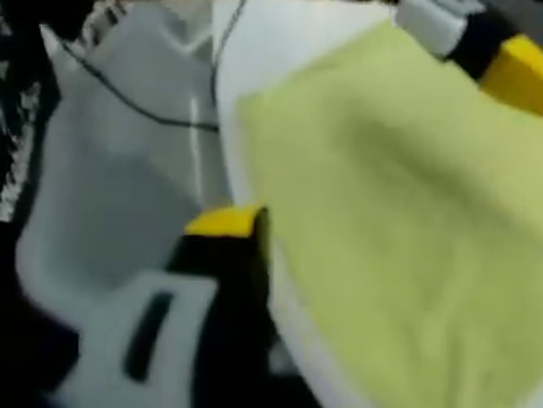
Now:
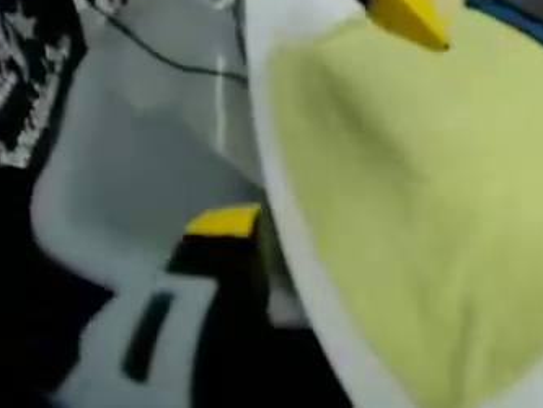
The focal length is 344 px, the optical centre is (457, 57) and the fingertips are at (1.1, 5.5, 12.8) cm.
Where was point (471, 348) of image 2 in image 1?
[464, 372]
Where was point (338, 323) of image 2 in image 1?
[326, 366]
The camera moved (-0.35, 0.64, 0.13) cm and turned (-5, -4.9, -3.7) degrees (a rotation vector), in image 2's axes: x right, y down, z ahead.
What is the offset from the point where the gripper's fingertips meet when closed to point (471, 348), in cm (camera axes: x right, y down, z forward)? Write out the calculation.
Same point in image 1: (464, 372)
Lens distortion: too large to triangulate
Estimated depth ~ 12.6 cm
Right of the camera ~ 0.7 cm
Down from the camera ~ 14.6 cm
Offset = (right, down, depth) - fingertips = (0.7, 14.6, 12.6) - (1.1, 5.5, 12.8) = (-0.4, 9.1, -0.2) cm
Would closing now pinch that exact spot? no
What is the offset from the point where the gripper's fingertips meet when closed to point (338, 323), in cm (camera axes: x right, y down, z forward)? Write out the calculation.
Same point in image 1: (326, 366)
Lens distortion: too large to triangulate
Estimated depth ~ 14.2 cm
Right of the camera ~ -6.7 cm
Down from the camera ~ 15.1 cm
Offset = (right, down, depth) - fingertips = (-6.7, 15.1, 14.2) - (1.1, 5.5, 12.8) = (-7.8, 9.6, 1.4) cm
Would closing now pinch that exact spot? no
